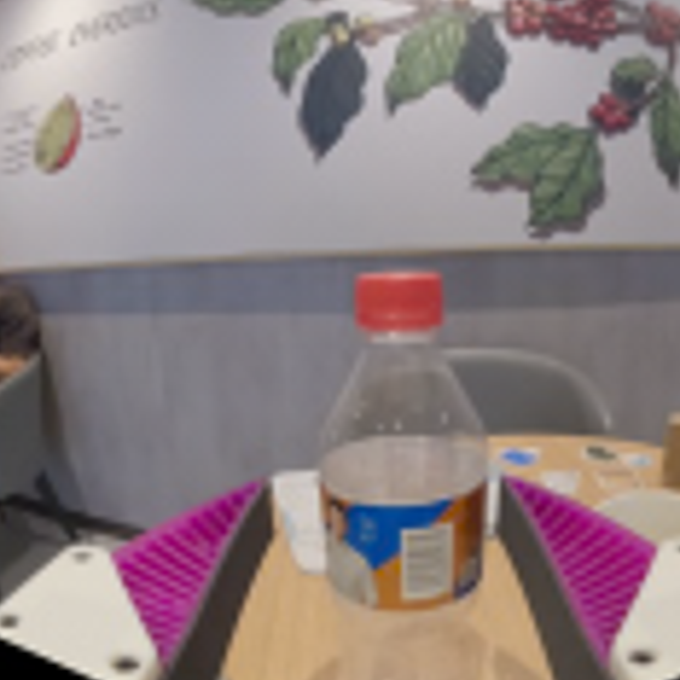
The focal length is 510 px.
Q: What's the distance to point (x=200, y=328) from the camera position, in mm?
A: It's 1523 mm away.
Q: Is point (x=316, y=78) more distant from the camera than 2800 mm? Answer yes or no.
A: No.
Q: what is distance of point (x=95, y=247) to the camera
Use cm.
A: 150.2 cm or so.
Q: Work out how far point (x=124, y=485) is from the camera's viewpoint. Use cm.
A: Estimated at 168.8 cm.
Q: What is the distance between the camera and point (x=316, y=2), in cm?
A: It's roughly 125.9 cm from the lens.
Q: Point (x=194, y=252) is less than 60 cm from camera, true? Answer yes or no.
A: No.
